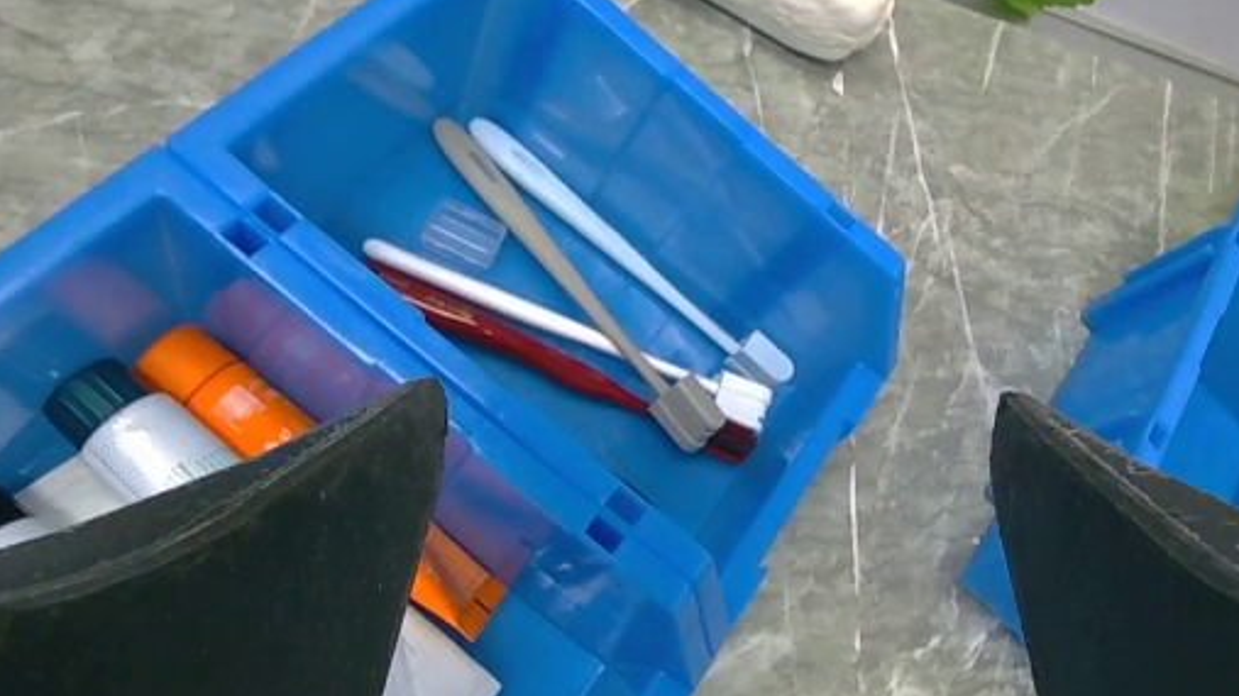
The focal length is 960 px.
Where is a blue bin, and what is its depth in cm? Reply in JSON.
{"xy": [624, 545], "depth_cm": 28.8}
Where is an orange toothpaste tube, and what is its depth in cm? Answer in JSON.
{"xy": [184, 365], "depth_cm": 32.6}
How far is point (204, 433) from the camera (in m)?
0.316
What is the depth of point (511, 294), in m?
0.403
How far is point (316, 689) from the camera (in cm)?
10.7
